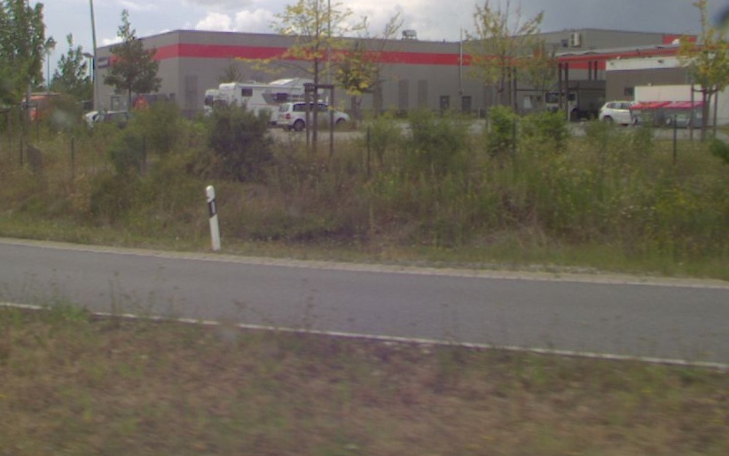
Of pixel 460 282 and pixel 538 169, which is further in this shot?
pixel 538 169

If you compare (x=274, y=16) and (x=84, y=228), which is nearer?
(x=84, y=228)

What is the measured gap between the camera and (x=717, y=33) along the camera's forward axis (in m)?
23.1

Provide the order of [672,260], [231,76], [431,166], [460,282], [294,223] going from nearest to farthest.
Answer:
1. [460,282]
2. [672,260]
3. [294,223]
4. [431,166]
5. [231,76]

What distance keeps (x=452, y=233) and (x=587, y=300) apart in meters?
6.39

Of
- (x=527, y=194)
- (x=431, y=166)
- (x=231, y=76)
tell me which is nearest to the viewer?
(x=527, y=194)

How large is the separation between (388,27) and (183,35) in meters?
43.8

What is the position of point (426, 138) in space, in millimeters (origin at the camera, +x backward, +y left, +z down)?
(-19355, -1322, -1888)

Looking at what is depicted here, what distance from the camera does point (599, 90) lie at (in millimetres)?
77282

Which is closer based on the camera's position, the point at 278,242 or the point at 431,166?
the point at 278,242

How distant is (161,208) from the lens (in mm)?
18916

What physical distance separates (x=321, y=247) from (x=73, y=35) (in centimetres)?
4447

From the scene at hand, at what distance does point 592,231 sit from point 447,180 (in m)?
3.10

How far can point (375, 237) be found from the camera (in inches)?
637

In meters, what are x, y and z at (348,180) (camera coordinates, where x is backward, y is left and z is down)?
(-18.99, 0.36, -0.99)

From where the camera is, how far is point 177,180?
19585 millimetres

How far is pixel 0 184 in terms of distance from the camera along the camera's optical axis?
2387 centimetres

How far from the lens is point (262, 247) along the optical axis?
15.2 metres

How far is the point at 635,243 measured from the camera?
49.6ft

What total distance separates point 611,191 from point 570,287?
581 cm

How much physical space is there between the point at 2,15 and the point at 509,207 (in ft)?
74.5

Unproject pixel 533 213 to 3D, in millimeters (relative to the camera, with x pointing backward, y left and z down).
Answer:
(-16153, -2983, -282)

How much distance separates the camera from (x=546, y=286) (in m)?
10.7
